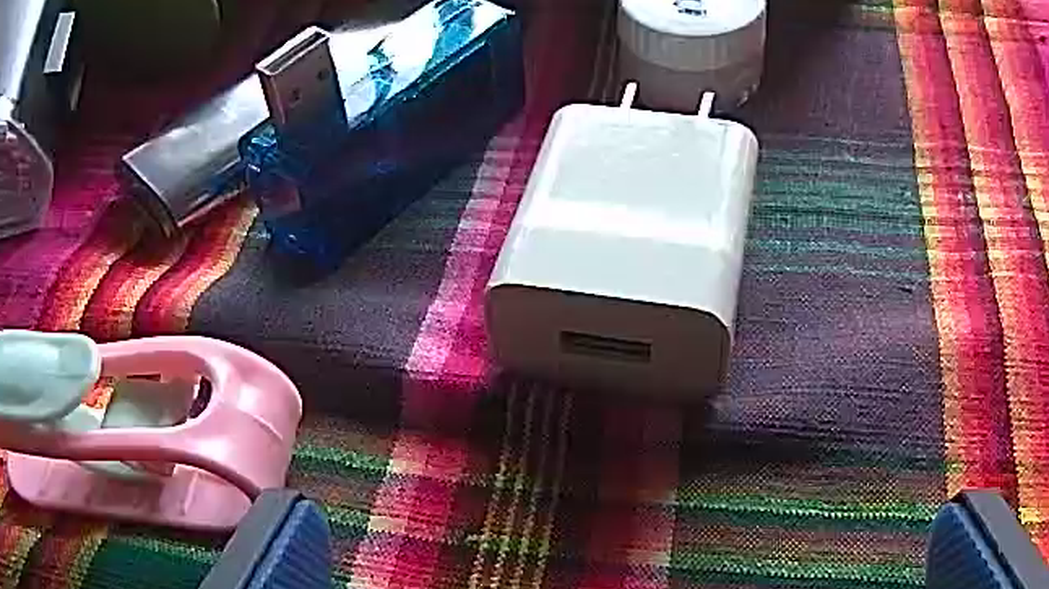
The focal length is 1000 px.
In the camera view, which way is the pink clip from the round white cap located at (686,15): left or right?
Left
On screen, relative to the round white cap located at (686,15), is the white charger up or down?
Down
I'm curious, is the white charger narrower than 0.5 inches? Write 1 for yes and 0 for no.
0
